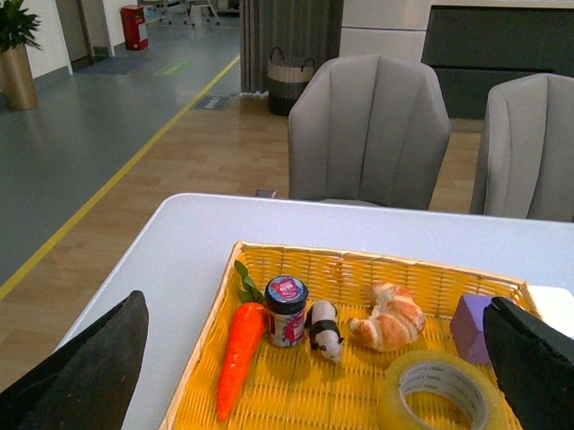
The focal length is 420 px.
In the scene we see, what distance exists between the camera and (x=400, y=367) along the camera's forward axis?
1.404 ft

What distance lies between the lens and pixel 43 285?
166.1 centimetres

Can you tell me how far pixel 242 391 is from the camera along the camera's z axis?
1.483 ft

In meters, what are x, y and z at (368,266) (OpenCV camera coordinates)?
(0.109, 0.069, 0.561)

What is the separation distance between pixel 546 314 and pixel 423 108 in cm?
61.7

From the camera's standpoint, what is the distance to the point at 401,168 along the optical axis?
44.52 inches

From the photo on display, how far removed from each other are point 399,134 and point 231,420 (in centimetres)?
87.0

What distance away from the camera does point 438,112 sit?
103.4 centimetres

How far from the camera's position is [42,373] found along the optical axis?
0.226 ft

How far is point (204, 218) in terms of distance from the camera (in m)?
0.782

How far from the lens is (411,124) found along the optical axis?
3.522 ft

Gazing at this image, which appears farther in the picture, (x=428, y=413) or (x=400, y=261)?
(x=400, y=261)

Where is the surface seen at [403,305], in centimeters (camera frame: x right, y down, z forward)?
(14.0, 10.9, 50.6)

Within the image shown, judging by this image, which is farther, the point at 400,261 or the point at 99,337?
the point at 400,261

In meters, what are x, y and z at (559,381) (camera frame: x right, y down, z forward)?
(0.050, 0.030, 0.077)

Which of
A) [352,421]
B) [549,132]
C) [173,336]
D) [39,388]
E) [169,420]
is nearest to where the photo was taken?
[39,388]

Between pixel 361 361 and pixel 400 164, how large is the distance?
0.736 m

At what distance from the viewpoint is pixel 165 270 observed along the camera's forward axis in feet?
2.140

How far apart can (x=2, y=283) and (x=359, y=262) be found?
1.676m

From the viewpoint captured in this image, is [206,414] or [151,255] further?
[151,255]

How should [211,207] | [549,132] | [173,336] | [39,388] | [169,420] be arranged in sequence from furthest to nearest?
[549,132] > [211,207] > [173,336] > [169,420] > [39,388]

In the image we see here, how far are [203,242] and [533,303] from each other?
0.492 metres

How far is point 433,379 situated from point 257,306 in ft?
0.688
